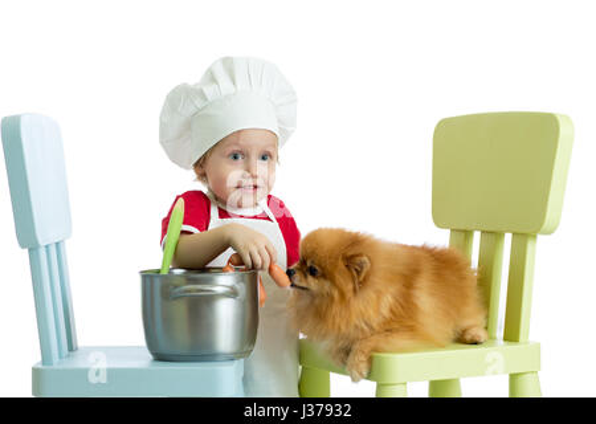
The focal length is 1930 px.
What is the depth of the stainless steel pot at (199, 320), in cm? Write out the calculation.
Edges: (141, 315), (259, 315)
Physical span ≈ 17.0 cm
Span in pixels = 259 - 141 = 118 px
Distance = focal length * physical span / span in pixels = 1930 * 17.0 / 118 = 278.1 cm
